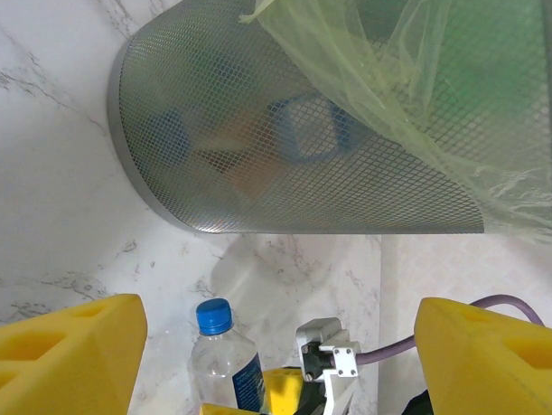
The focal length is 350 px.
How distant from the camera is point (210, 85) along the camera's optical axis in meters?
0.21

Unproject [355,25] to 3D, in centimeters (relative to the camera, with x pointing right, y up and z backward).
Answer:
(3.5, 8.0, -15.3)

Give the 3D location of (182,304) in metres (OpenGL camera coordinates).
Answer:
(-0.086, -0.089, -0.325)

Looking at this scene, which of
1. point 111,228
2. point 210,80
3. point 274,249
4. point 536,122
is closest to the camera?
point 536,122

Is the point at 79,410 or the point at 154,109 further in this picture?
the point at 154,109

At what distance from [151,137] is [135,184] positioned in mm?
54

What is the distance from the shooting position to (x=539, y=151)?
133 millimetres

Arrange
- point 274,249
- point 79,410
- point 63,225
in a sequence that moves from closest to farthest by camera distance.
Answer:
point 79,410 < point 63,225 < point 274,249

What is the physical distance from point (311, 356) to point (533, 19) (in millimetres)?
232

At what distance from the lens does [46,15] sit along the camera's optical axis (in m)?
0.25

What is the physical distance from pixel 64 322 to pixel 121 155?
23.1cm

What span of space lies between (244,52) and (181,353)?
10.16 inches

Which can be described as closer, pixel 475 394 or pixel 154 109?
pixel 475 394

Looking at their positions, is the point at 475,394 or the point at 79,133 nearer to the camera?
the point at 475,394

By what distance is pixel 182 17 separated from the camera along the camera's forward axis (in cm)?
23.6

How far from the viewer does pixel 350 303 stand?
650 millimetres

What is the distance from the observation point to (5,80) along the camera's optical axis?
0.732 ft

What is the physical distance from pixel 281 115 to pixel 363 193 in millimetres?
65

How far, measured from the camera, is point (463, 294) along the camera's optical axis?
2.508ft

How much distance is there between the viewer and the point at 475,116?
13.7 cm

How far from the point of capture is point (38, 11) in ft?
0.80

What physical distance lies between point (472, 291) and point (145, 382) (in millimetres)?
711

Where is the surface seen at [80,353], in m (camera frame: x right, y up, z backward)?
(-0.037, -0.028, -0.067)
